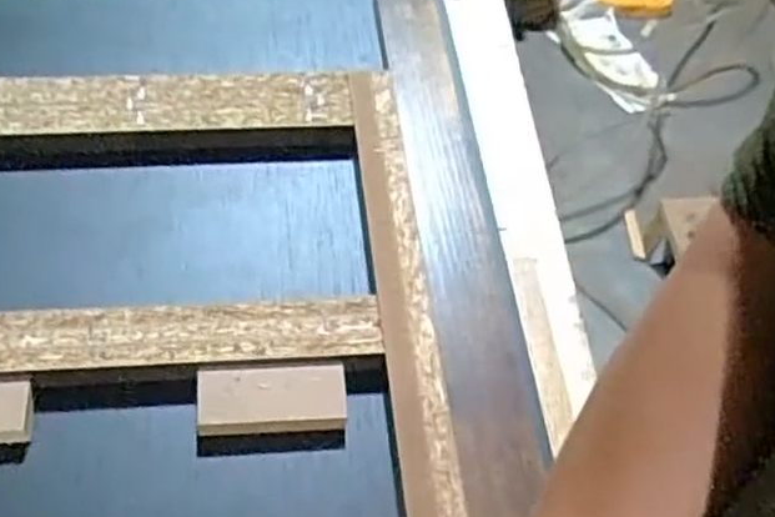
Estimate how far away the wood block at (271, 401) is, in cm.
45.7
